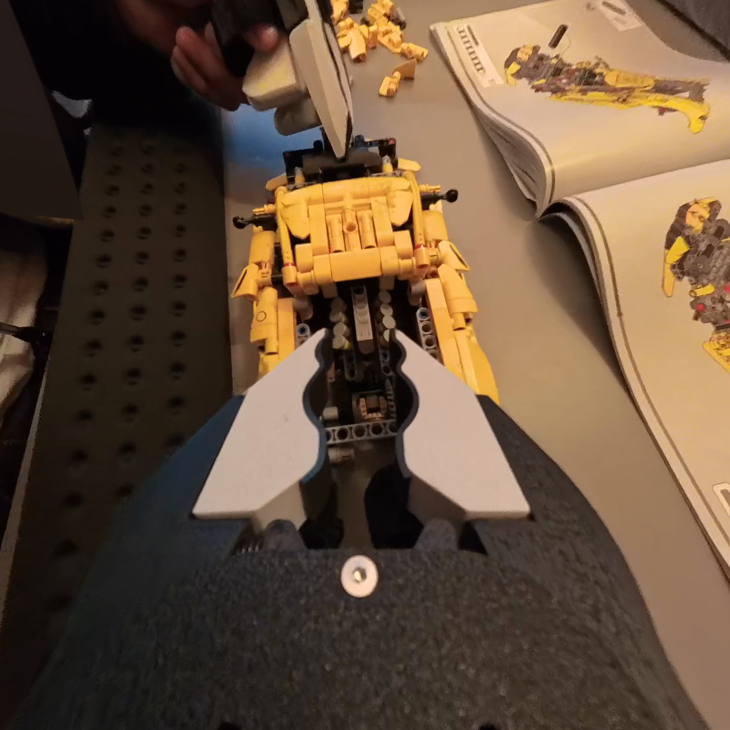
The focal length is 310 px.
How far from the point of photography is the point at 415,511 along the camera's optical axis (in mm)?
74

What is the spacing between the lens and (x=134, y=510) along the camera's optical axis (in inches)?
2.48

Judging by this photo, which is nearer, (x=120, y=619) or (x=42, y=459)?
(x=120, y=619)

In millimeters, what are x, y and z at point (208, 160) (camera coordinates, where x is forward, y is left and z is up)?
(250, 128, 167)

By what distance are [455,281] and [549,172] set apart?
0.129 metres

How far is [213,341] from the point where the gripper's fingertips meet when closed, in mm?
104

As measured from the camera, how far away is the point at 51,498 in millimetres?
154

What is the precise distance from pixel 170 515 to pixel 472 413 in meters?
0.076

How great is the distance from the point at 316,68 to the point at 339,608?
9.63 inches

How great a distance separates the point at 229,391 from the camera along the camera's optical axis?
0.629 ft

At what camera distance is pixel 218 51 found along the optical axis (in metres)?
0.203

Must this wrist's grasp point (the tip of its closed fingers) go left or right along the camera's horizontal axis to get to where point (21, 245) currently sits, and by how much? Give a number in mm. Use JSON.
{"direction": "left", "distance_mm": 245}

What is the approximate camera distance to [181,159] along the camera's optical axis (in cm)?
24.3

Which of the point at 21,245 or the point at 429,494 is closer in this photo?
the point at 429,494

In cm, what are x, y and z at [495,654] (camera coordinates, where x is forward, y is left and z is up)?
(4.1, -1.8, -3.9)

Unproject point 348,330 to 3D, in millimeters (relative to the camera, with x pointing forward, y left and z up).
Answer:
(161, 8, 18)

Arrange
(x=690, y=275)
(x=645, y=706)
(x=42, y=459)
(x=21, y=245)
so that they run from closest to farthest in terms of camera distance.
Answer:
(x=645, y=706)
(x=42, y=459)
(x=690, y=275)
(x=21, y=245)

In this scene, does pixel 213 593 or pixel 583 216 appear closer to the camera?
pixel 213 593

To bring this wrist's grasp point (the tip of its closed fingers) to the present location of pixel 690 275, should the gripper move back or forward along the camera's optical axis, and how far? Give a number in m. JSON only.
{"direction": "forward", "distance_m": 0.035}

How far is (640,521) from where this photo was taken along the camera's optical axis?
16.1 centimetres

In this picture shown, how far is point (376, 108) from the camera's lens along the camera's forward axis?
28.3 centimetres

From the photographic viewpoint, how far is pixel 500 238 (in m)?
0.227

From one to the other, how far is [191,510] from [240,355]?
15.5cm

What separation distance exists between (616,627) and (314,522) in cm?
14.5

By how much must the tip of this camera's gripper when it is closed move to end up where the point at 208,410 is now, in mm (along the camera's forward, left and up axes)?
(25, 89, -41)

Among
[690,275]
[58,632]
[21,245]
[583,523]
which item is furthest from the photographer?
[21,245]
